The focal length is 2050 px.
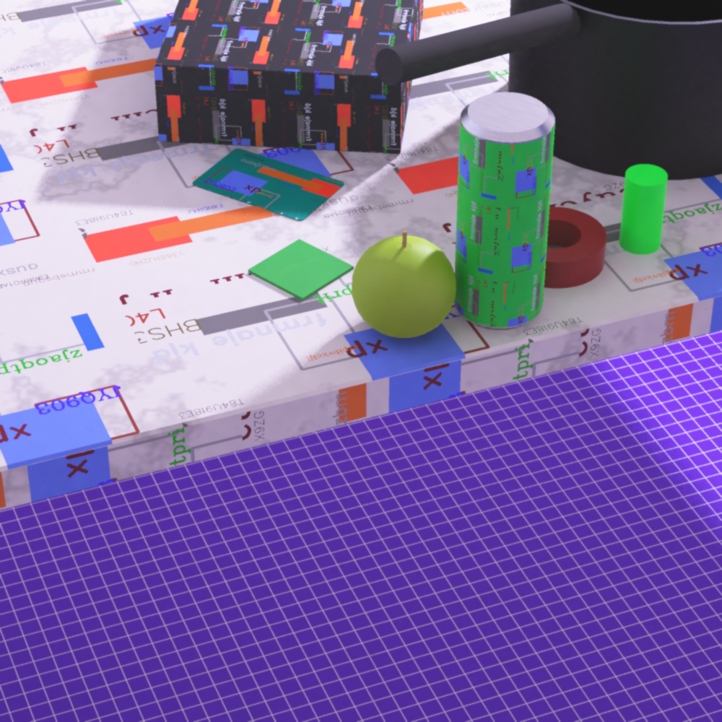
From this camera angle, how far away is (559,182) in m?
1.337

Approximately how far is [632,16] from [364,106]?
9.85 inches

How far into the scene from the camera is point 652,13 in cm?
147.8

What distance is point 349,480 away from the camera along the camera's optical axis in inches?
90.09

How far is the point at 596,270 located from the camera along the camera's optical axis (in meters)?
1.246

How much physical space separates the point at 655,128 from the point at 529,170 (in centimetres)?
20.6

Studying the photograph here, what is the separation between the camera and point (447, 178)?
134.1cm

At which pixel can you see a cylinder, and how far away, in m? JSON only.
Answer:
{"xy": [642, 209], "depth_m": 1.249}

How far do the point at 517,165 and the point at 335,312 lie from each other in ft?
0.508

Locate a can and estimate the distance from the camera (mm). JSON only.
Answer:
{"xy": [502, 209], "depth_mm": 1150}

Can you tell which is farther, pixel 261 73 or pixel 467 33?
pixel 261 73

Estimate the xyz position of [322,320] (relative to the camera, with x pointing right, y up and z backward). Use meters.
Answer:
(-0.023, 0.024, -1.213)

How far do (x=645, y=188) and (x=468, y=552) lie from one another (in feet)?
3.291

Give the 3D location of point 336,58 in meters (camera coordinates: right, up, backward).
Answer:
(-0.016, 0.199, -1.350)

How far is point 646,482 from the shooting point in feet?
7.501

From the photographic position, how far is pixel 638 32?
1.276 meters

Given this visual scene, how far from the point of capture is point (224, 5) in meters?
1.411

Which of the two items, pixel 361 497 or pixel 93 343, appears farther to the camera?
pixel 361 497

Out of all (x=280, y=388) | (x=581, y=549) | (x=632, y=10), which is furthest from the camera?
(x=581, y=549)
